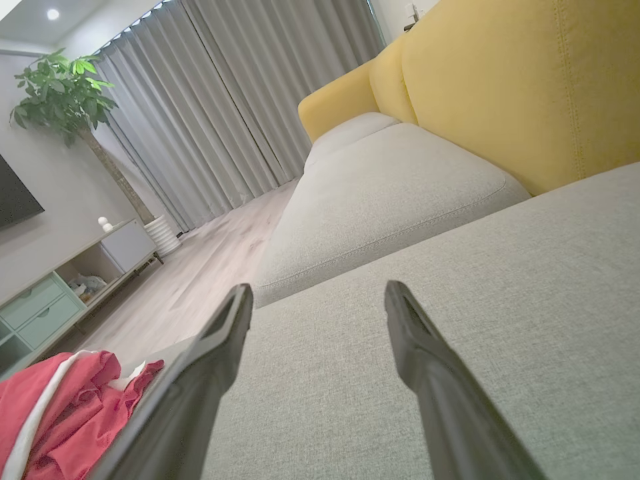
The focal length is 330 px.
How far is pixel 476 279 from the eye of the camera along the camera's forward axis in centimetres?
30.3

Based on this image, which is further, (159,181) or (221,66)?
(159,181)

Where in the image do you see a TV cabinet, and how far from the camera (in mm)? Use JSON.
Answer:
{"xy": [20, 307], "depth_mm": 1780}

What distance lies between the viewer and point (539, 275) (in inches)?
10.68

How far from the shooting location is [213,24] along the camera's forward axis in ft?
10.755

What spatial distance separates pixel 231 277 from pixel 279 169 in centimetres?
214.8

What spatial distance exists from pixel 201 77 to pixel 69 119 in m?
1.291

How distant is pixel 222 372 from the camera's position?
7.9cm

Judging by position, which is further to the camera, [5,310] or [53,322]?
[53,322]

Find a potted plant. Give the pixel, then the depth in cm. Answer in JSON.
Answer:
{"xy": [61, 93], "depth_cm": 273.3}

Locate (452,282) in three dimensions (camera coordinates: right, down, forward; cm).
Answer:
(12.7, 4.1, 31.4)

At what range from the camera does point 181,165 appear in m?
3.776

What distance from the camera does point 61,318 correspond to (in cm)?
196.2

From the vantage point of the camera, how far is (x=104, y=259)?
2.512 m

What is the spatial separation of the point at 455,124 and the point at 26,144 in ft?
10.596

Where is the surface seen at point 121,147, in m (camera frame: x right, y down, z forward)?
(-2.232, -1.045, 3.722)

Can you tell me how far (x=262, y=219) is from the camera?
274.0 cm

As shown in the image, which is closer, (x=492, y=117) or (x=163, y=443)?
(x=163, y=443)

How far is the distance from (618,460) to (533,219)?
0.267 m
